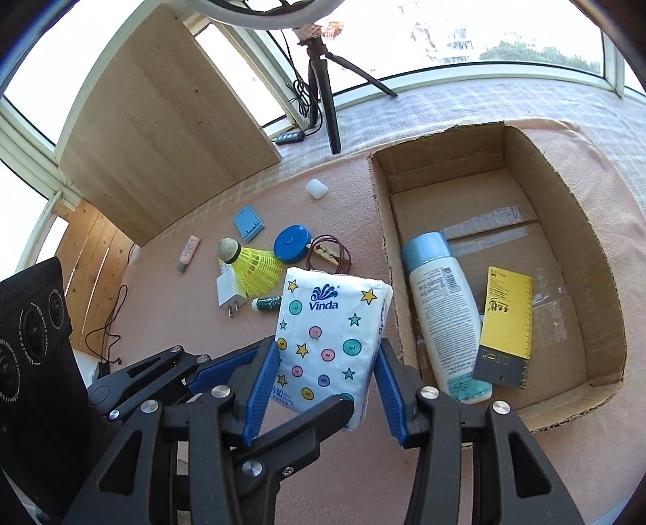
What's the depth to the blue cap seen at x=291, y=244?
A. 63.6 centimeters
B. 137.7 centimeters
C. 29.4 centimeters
C
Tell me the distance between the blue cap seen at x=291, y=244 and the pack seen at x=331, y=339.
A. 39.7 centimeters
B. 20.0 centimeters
B
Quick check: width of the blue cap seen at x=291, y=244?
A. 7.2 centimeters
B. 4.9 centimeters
B
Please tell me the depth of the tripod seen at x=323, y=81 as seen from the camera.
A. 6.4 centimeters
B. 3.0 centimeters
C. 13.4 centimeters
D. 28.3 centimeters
D
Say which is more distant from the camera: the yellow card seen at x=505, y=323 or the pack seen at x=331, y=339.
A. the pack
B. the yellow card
B
